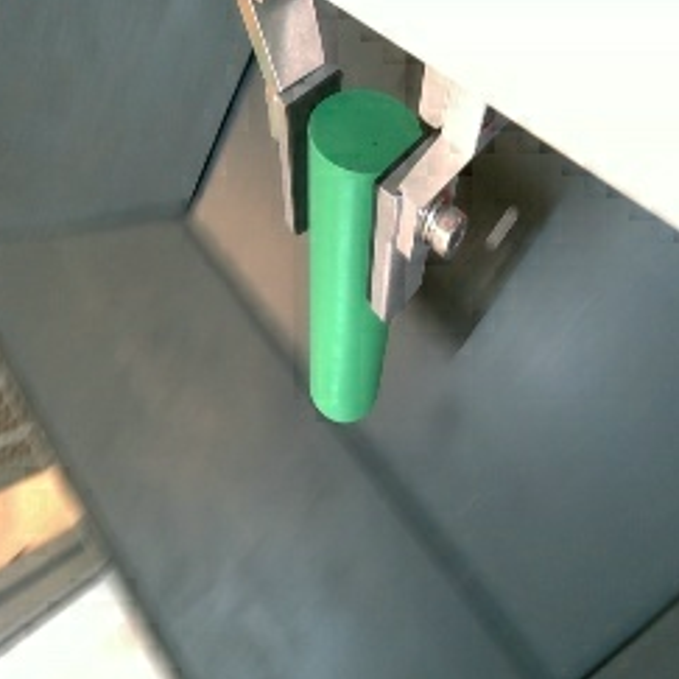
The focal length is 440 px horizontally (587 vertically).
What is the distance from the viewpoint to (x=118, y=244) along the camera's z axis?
0.459m

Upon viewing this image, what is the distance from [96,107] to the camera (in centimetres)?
41.1

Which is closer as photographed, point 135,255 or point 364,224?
point 364,224

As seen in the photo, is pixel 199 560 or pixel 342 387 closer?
pixel 342 387

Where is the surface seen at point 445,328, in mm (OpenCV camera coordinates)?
(82, -7, 339)

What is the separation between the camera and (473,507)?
38.0 cm

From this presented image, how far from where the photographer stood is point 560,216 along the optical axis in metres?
0.328

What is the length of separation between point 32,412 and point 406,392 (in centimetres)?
34.4

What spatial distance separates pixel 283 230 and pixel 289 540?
0.219 m

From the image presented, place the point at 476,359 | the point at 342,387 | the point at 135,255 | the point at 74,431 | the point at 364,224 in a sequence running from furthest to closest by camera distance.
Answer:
the point at 135,255 → the point at 74,431 → the point at 476,359 → the point at 342,387 → the point at 364,224

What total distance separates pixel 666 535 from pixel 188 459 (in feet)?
1.257

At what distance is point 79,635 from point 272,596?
7.57 inches

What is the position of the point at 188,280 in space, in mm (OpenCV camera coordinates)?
(-158, -46, 453)

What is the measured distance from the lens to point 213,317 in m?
0.442

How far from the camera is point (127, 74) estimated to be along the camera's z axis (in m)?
0.404

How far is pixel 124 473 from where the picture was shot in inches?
15.12

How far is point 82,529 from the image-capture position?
15.78 inches

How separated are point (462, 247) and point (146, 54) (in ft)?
1.044

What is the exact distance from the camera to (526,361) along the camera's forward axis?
34.9cm

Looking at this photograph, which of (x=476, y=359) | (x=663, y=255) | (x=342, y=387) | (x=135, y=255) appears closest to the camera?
(x=342, y=387)

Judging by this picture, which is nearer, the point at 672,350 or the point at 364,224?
the point at 364,224

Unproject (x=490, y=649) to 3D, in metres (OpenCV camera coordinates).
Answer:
(0.127, 0.196, 0.369)

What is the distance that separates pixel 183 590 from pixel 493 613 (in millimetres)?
265
